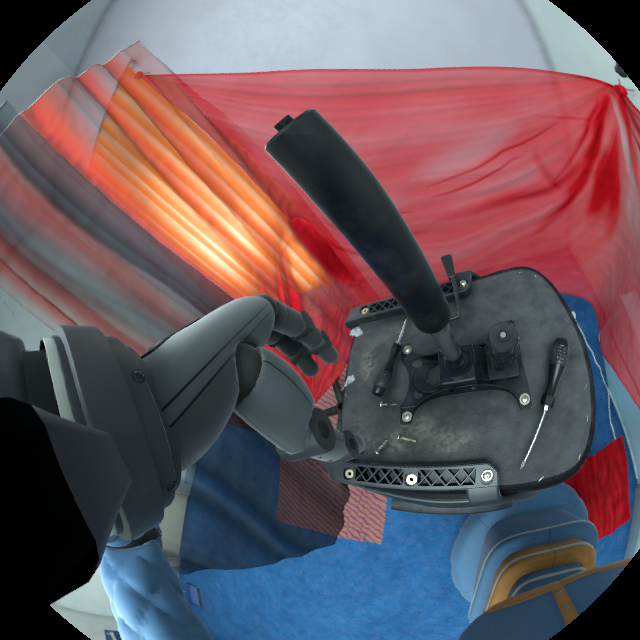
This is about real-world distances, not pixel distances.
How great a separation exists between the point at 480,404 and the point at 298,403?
0.345 meters

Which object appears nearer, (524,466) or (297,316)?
(297,316)

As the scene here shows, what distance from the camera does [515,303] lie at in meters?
0.329

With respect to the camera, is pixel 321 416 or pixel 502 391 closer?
pixel 321 416

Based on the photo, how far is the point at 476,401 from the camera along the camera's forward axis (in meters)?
0.301

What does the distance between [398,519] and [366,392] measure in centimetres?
89.9

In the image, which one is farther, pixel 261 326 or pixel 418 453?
pixel 418 453

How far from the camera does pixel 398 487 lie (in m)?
0.282

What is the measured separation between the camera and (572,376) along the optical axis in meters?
0.206

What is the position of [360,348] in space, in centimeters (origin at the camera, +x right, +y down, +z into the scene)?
(8.7, 6.1, 50.2)

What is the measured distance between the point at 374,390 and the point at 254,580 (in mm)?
1769

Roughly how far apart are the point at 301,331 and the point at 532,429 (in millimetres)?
359

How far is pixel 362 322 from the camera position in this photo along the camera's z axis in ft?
1.720

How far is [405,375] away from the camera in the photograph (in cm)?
40.6

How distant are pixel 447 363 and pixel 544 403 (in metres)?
0.172

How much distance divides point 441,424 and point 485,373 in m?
0.106

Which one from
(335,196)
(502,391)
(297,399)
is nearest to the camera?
(297,399)

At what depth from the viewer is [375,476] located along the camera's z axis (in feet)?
1.033

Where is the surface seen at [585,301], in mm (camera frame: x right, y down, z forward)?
(1389, -97, 669)

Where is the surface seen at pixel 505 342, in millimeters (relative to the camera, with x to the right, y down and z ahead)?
(227, 28, 227)

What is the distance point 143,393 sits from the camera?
44 mm

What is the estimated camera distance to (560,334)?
0.247 meters

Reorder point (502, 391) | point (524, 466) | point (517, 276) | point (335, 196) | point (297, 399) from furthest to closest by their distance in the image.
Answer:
point (517, 276), point (502, 391), point (524, 466), point (335, 196), point (297, 399)
